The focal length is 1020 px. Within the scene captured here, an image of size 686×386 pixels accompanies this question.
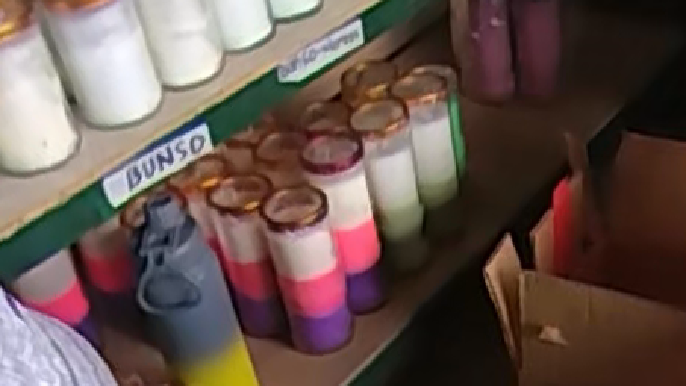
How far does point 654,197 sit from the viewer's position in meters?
1.225

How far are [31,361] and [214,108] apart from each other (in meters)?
0.610

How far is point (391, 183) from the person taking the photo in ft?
4.041

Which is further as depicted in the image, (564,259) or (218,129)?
(564,259)

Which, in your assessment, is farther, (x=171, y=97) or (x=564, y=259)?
(x=564, y=259)

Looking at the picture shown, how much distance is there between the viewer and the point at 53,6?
807 millimetres

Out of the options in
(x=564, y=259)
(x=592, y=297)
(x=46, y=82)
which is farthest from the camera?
(x=564, y=259)

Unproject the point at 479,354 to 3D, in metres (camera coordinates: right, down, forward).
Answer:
(0.162, 0.193, 1.203)

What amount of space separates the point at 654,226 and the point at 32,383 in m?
1.056

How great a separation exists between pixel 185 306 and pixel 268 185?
254 mm

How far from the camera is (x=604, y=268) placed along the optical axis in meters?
1.247

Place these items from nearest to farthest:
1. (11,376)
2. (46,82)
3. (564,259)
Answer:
(11,376), (46,82), (564,259)

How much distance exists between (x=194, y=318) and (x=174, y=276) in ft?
0.162

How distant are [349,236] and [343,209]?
0.133ft

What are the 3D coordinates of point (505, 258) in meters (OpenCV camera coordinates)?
(0.165, 0.067, 1.031)

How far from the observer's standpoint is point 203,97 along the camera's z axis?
89.2 centimetres

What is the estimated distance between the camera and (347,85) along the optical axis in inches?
53.87

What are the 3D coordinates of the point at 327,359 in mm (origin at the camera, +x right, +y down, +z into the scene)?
(-16, 191, 1179)

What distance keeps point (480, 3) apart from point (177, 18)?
0.770 m

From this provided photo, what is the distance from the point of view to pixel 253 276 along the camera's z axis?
4.012 feet

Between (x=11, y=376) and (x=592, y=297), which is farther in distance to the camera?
(x=592, y=297)

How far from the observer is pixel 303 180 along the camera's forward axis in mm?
1181

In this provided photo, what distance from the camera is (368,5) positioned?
101.8 centimetres
